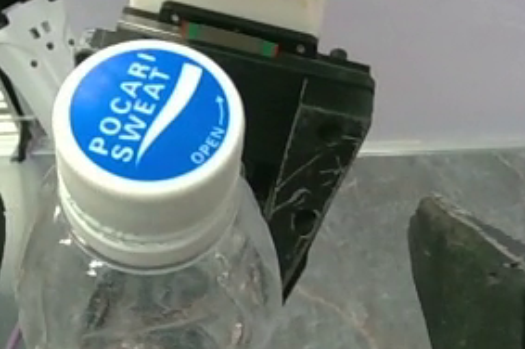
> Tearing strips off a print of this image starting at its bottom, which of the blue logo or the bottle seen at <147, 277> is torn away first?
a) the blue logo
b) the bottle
b
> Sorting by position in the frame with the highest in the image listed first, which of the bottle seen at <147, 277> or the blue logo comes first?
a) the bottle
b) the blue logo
b
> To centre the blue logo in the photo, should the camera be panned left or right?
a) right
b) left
b
